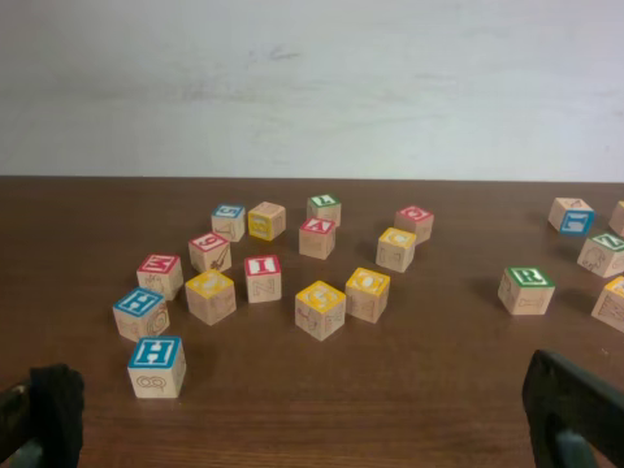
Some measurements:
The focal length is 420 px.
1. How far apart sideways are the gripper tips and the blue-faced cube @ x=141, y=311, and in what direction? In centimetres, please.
To be in line with the blue-faced cube @ x=141, y=311, the fingertips should slide 11.8 centimetres left.
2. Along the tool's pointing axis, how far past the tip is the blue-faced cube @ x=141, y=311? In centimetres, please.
Looking down the gripper's axis, the fingertips are behind the blue-faced cube @ x=141, y=311 by 20.1 centimetres.
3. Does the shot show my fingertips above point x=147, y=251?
No.
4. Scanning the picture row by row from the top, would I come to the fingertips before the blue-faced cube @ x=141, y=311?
No.
